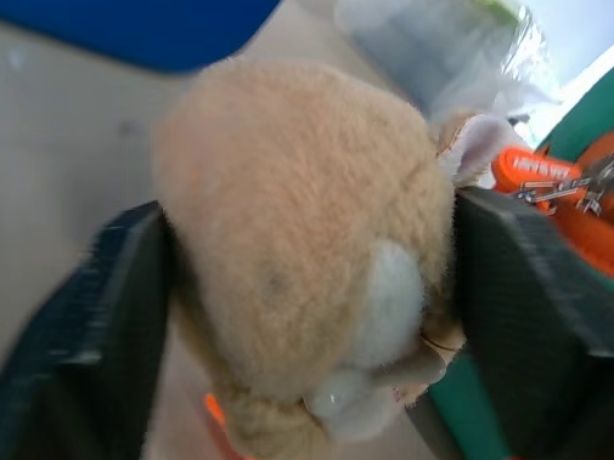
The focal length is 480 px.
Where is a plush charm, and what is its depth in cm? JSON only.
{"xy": [300, 242], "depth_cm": 7.4}
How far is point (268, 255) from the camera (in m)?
0.075
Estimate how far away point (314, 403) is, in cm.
8.3
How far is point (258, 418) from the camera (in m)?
0.084
